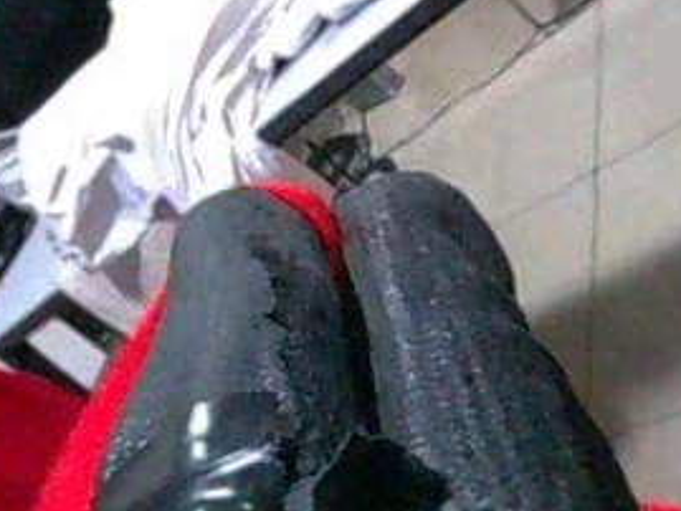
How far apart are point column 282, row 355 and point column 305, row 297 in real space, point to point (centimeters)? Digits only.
0.7
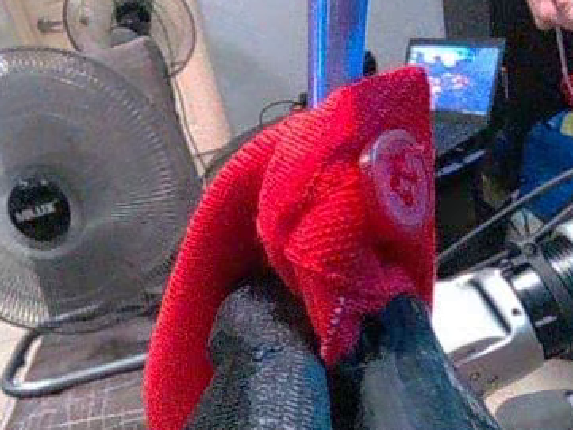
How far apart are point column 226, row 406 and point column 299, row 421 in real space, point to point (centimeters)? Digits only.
0.8
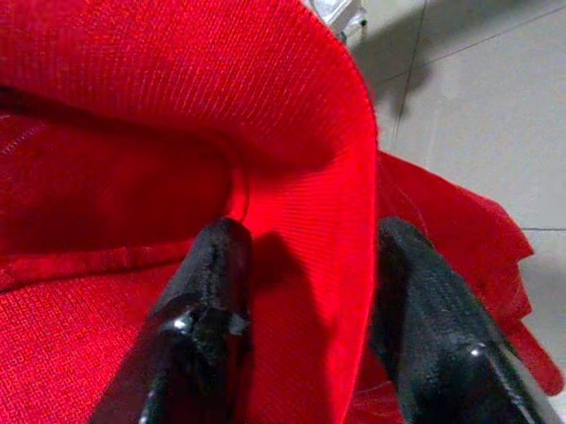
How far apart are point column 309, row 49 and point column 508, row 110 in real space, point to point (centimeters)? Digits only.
95.3
